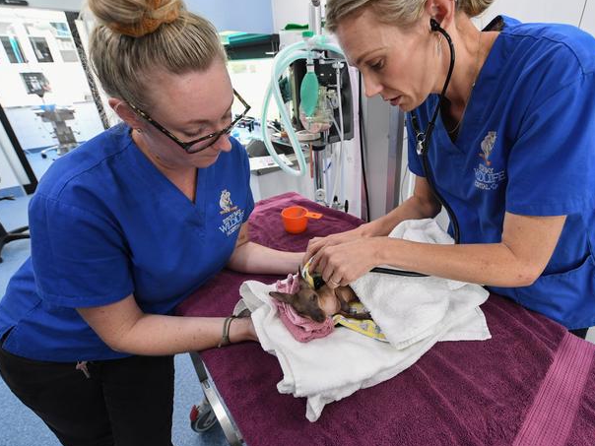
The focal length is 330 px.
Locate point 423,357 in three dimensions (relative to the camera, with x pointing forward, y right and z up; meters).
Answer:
(0.73, 0.28, -0.30)

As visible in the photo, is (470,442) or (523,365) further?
(523,365)

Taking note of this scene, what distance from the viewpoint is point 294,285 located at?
83cm

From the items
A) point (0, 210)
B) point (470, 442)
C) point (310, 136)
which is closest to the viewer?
point (470, 442)

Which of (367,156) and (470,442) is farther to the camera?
(367,156)

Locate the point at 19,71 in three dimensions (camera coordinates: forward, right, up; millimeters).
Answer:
(4275, -3619, 1974)

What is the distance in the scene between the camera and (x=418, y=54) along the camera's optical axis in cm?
67

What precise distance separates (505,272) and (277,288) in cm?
52

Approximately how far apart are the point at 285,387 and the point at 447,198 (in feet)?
2.13

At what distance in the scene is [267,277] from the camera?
1084mm

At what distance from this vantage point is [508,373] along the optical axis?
68 centimetres

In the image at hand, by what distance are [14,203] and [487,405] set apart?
18.0 feet

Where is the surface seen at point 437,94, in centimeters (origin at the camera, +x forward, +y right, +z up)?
(82, 35, 32)

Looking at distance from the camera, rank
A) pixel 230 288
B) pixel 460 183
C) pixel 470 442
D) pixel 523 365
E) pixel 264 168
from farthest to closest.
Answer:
pixel 264 168
pixel 230 288
pixel 460 183
pixel 523 365
pixel 470 442

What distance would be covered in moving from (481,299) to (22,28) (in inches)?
228

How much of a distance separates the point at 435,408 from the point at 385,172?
1.00 metres

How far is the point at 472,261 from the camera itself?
2.19 feet

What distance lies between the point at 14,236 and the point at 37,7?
8.17 feet

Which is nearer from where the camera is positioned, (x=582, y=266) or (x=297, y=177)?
(x=582, y=266)

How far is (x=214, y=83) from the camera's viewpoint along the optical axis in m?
0.70

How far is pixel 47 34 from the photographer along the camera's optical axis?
432 centimetres

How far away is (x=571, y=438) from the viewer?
1.87 ft

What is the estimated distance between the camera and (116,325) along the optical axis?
789 mm
